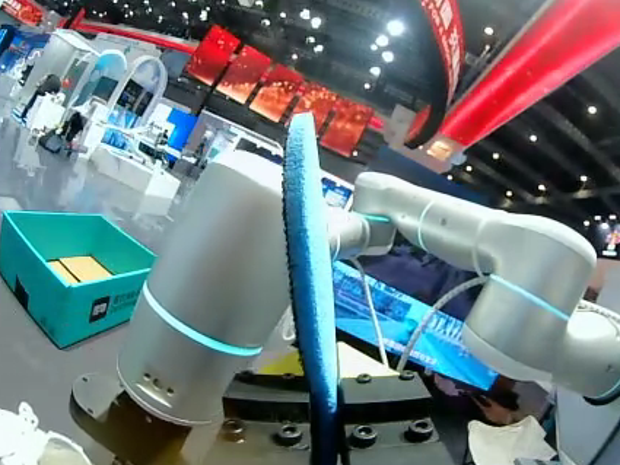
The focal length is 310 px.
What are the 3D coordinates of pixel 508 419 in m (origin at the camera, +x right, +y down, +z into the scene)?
(2.082, 2.049, 2.371)

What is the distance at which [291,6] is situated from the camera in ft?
16.05

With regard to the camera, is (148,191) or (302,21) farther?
(302,21)

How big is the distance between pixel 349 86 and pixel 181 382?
7297mm

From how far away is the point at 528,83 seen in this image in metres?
3.36

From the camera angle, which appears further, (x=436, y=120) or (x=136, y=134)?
(x=436, y=120)

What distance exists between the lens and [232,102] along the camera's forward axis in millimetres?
6401

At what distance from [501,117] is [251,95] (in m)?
5.18

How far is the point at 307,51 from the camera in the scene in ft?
20.43

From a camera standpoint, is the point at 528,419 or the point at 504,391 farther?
the point at 504,391

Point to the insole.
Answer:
[308,365]

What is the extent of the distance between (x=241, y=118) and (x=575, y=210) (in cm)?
819.6

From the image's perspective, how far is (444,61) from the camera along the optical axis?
4037 mm

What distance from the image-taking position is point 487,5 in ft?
9.79

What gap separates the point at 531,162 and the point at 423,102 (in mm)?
2875

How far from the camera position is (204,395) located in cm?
17.4

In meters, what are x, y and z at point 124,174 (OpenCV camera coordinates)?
(-2.976, -0.913, 4.237)

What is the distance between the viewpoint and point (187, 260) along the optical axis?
17.0 cm
